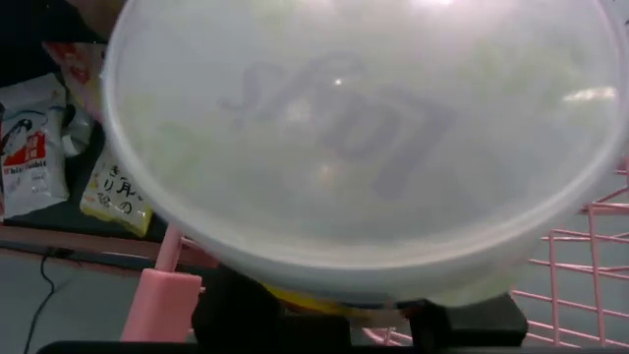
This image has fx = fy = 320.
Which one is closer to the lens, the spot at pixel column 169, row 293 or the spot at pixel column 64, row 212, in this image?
the spot at pixel column 169, row 293
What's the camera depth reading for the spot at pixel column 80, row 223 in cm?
46.5 centimetres
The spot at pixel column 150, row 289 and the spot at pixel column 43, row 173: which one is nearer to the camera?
the spot at pixel column 150, row 289
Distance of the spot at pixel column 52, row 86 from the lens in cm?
51.6 centimetres
